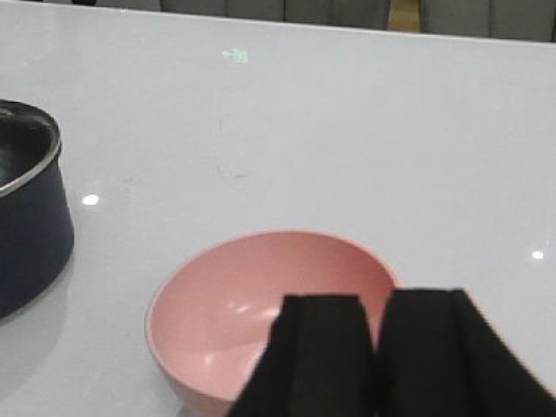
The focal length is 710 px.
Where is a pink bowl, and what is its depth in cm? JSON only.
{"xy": [211, 316], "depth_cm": 40.9}
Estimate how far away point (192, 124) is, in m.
0.697
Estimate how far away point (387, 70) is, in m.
0.816
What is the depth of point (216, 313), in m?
0.412
